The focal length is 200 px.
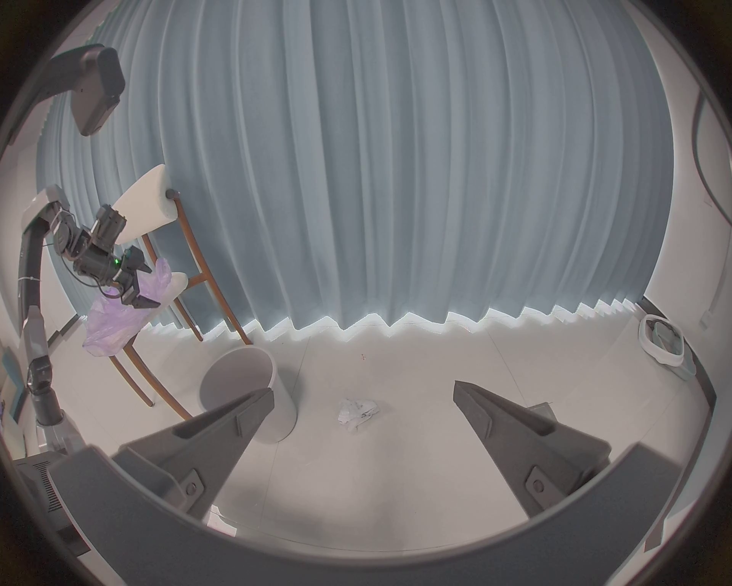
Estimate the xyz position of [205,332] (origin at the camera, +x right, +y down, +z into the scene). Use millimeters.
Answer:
(-848, 204, 865)

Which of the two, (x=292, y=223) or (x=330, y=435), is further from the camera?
(x=292, y=223)

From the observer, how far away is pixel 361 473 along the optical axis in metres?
0.405

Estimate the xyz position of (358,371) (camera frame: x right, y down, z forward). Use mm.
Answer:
(-23, 285, 699)

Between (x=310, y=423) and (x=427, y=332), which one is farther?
(x=427, y=332)

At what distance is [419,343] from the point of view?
0.793m

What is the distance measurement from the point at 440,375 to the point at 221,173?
104.1 centimetres

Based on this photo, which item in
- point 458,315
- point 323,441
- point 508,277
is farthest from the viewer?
point 458,315

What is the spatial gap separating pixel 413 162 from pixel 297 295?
2.126ft

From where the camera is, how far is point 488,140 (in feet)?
1.499

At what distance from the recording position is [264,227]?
0.593 metres

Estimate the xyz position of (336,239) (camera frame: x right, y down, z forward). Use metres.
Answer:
(-0.093, -0.180, 0.632)

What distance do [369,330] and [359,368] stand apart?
0.693 ft

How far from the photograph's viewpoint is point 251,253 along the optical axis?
2.340ft

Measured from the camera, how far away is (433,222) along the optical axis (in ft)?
2.100

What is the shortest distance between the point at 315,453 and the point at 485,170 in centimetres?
100.1

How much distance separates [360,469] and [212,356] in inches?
32.27

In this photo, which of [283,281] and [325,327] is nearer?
[283,281]

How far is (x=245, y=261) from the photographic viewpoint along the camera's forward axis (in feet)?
2.299

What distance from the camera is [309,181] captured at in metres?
0.578

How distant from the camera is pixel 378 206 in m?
0.632

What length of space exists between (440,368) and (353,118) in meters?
0.889

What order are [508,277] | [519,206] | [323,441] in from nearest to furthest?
[323,441], [519,206], [508,277]
